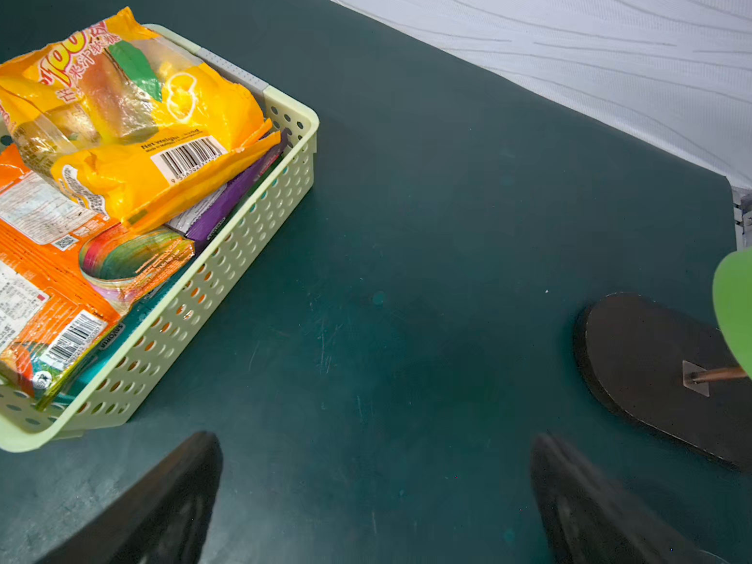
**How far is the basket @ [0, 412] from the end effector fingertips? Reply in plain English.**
Something like 235 millimetres.

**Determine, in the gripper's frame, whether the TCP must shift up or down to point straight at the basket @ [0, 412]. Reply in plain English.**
It's down in the gripper's frame.

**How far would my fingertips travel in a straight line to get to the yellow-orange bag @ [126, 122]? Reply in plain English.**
277 millimetres from the fingertips.

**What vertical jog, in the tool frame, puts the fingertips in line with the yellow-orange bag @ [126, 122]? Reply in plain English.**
Shift 71 millimetres up.

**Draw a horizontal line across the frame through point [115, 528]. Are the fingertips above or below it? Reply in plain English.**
The fingertips appear above point [115, 528] in the frame.

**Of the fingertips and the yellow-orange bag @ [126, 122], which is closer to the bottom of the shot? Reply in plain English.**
The fingertips are closer to the bottom edge than the yellow-orange bag @ [126, 122].

